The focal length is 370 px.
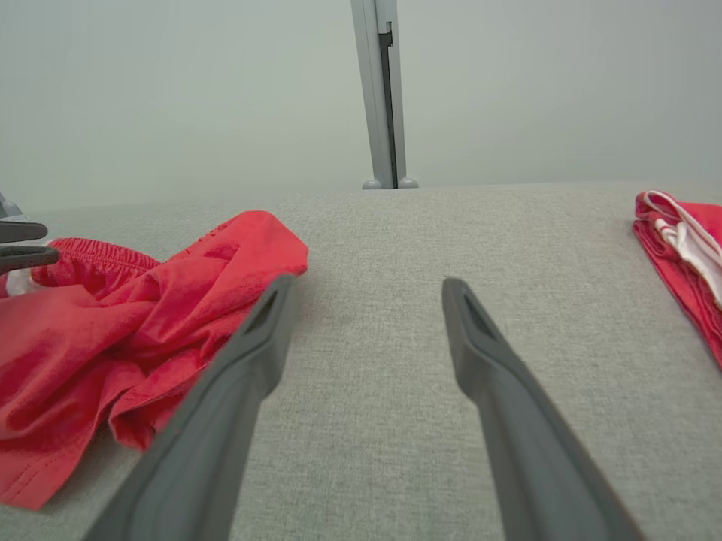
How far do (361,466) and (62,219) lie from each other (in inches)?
21.29

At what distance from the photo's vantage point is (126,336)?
202 mm

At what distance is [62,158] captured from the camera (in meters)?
0.842

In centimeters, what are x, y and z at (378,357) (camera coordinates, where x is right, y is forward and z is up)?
(1.1, 22.2, -5.2)

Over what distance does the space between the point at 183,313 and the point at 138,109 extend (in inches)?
28.06

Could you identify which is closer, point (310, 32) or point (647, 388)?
point (647, 388)

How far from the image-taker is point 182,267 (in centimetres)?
21.8

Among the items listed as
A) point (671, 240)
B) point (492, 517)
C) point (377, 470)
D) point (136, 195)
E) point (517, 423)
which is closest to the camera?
point (517, 423)

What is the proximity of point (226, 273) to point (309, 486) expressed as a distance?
0.120 m

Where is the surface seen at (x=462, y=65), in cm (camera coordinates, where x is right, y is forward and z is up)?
(16.4, 58.0, 33.2)

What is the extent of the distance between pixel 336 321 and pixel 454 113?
0.518m

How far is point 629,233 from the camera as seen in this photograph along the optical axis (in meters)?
0.292

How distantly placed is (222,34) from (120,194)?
474mm

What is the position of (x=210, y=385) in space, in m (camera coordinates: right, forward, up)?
(-0.029, 0.072, -0.022)

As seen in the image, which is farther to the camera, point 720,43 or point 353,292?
point 720,43

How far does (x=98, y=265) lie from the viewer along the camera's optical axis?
0.835 feet

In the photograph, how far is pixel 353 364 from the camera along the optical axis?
0.723 feet

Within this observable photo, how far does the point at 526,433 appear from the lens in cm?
6.4

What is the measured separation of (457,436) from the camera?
180 millimetres

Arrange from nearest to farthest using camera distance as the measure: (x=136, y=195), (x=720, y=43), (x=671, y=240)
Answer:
1. (x=671, y=240)
2. (x=720, y=43)
3. (x=136, y=195)

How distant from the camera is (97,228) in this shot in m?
0.444

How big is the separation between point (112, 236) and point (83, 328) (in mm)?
274

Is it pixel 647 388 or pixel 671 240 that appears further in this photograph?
pixel 671 240
